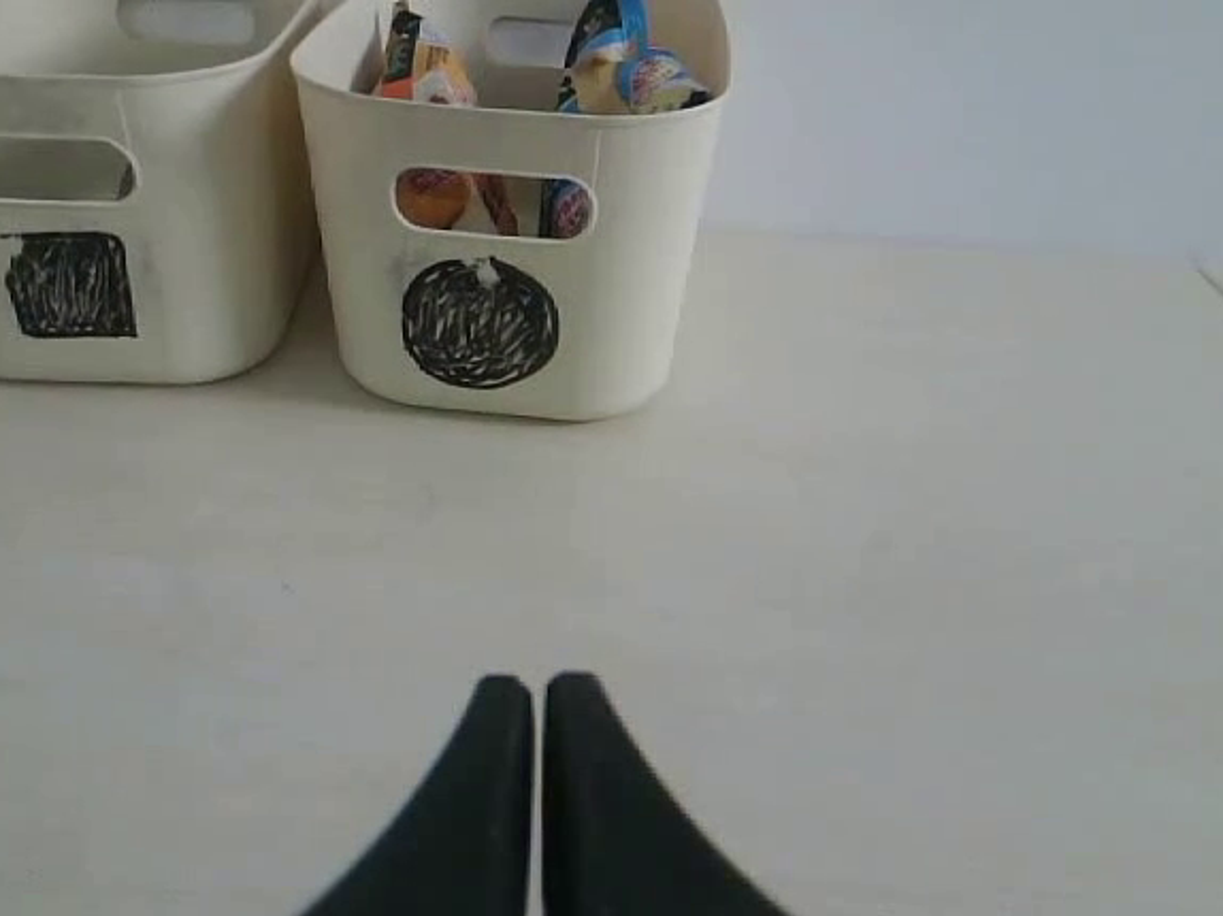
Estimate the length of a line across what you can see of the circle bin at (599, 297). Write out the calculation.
Physical size ≈ 15.7 cm
Opposite edges: (318, 209), (699, 209)
Size in the image = 699 − 318 = 381 px
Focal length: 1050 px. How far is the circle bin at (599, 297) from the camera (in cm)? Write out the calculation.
Depth = focal length × physical size / size in the image = 1050 × 15.7 / 381 = 43.3 cm
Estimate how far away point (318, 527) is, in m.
0.412
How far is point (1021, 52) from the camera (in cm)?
58.3
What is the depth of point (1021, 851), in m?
0.308
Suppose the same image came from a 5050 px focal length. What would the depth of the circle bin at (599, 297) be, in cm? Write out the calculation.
Depth = focal length × physical size / size in the image = 5050 × 15.7 / 381 = 208.1 cm
